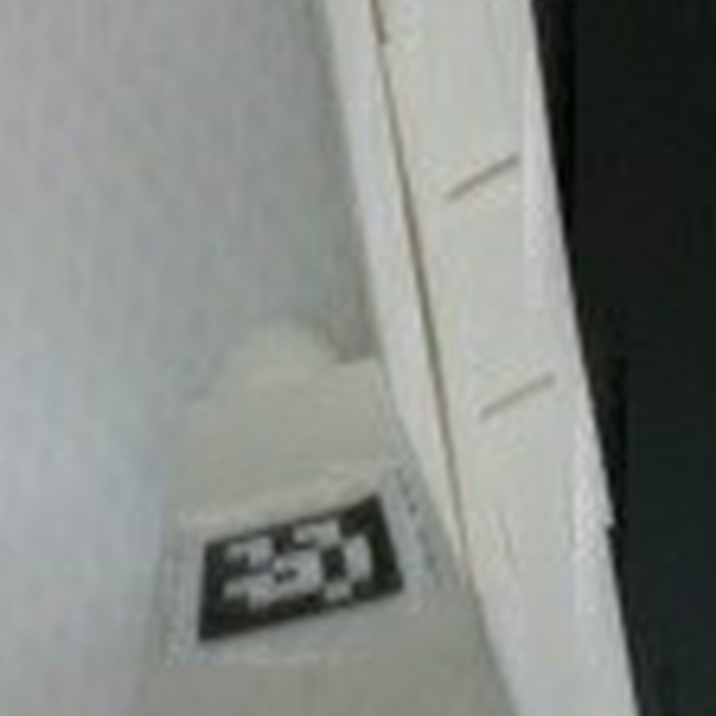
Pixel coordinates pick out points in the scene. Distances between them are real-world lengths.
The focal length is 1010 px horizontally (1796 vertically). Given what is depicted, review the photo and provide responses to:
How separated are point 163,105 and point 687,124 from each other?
92 mm

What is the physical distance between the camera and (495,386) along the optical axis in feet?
0.510

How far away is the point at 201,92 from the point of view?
0.563ft

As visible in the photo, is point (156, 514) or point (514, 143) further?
point (156, 514)

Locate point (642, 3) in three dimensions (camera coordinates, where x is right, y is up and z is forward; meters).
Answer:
(0.049, 0.035, 0.180)

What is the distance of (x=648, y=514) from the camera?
18.9cm

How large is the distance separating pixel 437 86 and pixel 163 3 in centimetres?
5.0

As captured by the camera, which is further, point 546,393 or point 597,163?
point 597,163

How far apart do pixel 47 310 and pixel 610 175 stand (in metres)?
0.100

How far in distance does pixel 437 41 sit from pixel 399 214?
15 mm

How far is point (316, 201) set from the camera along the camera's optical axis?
0.175 m

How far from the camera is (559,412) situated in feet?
0.514

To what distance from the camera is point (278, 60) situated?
17.2 cm

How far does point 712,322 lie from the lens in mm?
187

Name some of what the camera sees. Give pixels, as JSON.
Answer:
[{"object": "tag", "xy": [310, 559]}]

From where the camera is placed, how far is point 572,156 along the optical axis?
0.594 ft

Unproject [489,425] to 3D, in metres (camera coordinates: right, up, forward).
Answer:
(0.020, -0.006, 0.156)
